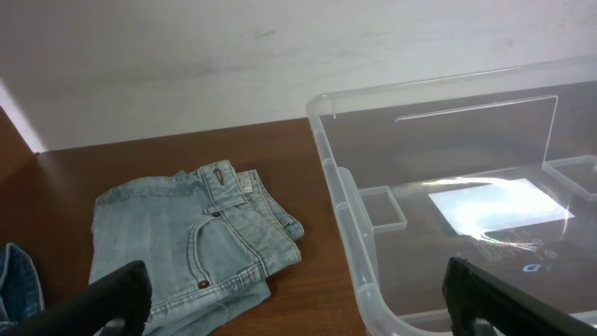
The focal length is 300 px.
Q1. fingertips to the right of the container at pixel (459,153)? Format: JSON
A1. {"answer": false}

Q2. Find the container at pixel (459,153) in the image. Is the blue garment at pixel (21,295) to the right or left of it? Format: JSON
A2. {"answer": "left"}

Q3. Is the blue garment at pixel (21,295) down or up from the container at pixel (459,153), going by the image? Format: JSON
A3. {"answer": "down"}

